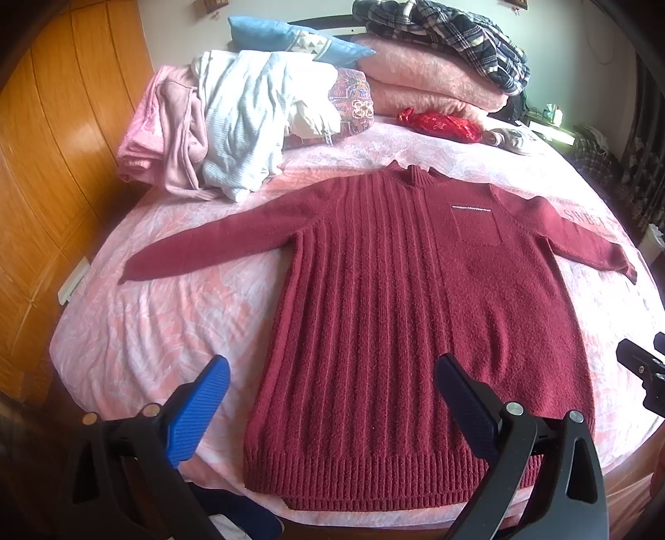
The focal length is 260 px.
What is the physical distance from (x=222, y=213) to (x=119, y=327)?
0.34m

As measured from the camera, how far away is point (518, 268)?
329mm

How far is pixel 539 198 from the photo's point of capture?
1.333 ft

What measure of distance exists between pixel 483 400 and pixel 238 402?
0.28 m

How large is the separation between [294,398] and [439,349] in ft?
0.59

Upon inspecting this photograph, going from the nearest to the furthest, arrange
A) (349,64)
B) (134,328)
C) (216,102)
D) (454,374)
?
(454,374), (134,328), (216,102), (349,64)

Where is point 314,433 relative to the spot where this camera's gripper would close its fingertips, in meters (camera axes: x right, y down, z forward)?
(-0.018, 0.125, 0.107)

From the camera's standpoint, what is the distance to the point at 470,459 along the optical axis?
0.19 m

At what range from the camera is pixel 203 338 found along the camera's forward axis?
329 mm

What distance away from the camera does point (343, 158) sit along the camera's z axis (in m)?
0.60

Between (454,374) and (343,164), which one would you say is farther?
(343,164)

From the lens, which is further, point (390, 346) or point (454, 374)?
point (390, 346)

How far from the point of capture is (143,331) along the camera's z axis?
34.6 cm

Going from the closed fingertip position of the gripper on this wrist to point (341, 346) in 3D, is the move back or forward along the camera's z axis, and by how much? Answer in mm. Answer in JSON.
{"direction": "forward", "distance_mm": 167}

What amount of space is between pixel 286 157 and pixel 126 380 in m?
0.66

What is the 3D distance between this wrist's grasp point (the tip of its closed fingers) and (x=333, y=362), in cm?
16.8

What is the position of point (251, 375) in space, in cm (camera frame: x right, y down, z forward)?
(-10.0, 11.5, 29.2)

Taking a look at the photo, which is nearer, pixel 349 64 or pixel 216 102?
pixel 216 102

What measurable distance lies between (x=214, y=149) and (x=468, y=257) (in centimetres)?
59.7

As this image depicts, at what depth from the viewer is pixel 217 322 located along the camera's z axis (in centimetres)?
34.3

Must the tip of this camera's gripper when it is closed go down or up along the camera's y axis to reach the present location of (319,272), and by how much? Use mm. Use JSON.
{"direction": "up", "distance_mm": 50}

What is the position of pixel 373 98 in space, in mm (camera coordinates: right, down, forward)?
(157, -699, 776)

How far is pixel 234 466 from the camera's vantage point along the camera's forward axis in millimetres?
218

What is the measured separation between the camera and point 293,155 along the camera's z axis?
0.65m

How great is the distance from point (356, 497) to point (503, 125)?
1319mm

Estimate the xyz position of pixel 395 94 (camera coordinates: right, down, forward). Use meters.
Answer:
(0.232, -0.695, 0.733)

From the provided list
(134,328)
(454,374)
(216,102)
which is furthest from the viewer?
(216,102)
